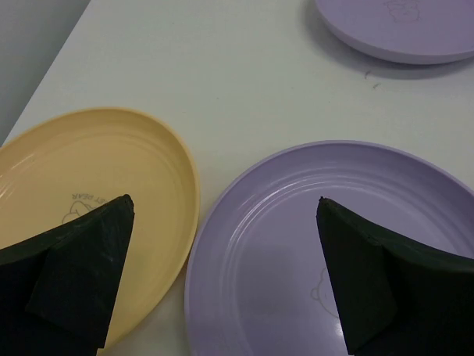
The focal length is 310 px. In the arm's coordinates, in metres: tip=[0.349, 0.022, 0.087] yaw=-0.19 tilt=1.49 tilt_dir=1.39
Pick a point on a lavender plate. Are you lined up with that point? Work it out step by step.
Lavender plate: pixel (399, 21)
Where the gripper would land if lowered vertically: (241, 258)
Offset right in the image: about 0.171 m
Offset up in the image: about 0.242 m
Image right, in the arm's axes = (cos(yaw), sin(yaw)) = (cos(-0.19), sin(-0.19)) = (0.982, -0.189)
Image up, in the arm's axes = (-sin(yaw), cos(yaw)) = (0.189, 0.982)
Move = offset right * image right + offset up * image up = 0.171 * (0.982, -0.189) + 0.242 * (0.189, 0.982) = (0.214, 0.205) m
New position = tip + move = (0.349, 0.022) + (0.214, 0.205) = (0.563, 0.227) m
Length of the move = sqrt(0.214^2 + 0.205^2) = 0.296 m
Lined up (within 0.02 m)? 0.296 >= 0.02, so no
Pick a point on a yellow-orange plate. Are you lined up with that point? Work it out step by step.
Yellow-orange plate: pixel (89, 156)
Where the gripper would land if lowered vertically: (241, 258)
Offset right in the image: about -0.137 m
Offset up in the image: about 0.096 m
Image right, in the arm's axes = (cos(yaw), sin(yaw)) = (cos(-0.19), sin(-0.19)) = (0.982, -0.189)
Image up, in the arm's axes = (-sin(yaw), cos(yaw)) = (0.189, 0.982)
Move = offset right * image right + offset up * image up = -0.137 * (0.982, -0.189) + 0.096 * (0.189, 0.982) = (-0.116, 0.120) m
New position = tip + move = (0.349, 0.022) + (-0.116, 0.120) = (0.233, 0.142) m
Length of the move = sqrt((-0.116)^2 + 0.120^2) = 0.167 m
Lined up (within 0.02 m)? 0.167 >= 0.02, so no
